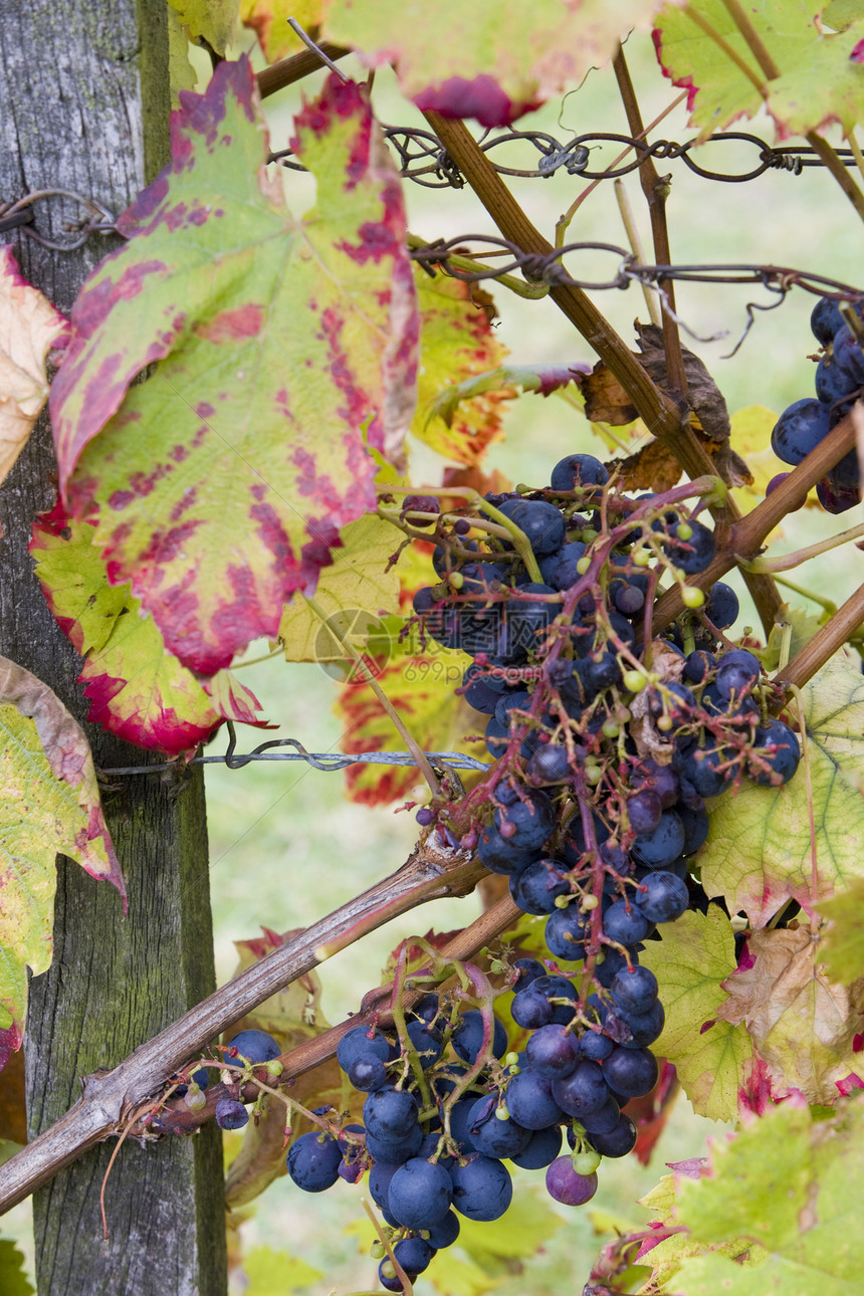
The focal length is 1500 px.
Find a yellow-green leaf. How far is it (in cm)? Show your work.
Position in the image: (697, 1011)
Edge pixels: (687, 915), (717, 1120)
Size in the image = √((717 - 687)² + (1120 - 915)²) = 207 px
Real size ≈ 5.3 cm
Distance = focal length × real size / size in the image = 1500 × 5.3 / 207 = 38.4 cm
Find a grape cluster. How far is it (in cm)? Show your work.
Position in the image: (560, 850)
Edge pixels: (411, 1278), (644, 500)
Size in the image = √((644 - 411)² + (1278 - 500)²) = 812 px
Real size ≈ 19.3 cm
Distance = focal length × real size / size in the image = 1500 × 19.3 / 812 = 35.7 cm
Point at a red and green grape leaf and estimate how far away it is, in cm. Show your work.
Position in the image: (237, 366)
Edge pixels: (180, 656), (331, 80)
Size in the image = √((331 - 180)² + (656 - 80)²) = 595 px
Real size ≈ 13.0 cm
Distance = focal length × real size / size in the image = 1500 × 13.0 / 595 = 32.8 cm
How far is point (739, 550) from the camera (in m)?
0.368
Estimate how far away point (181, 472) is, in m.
0.330
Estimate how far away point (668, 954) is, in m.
0.386
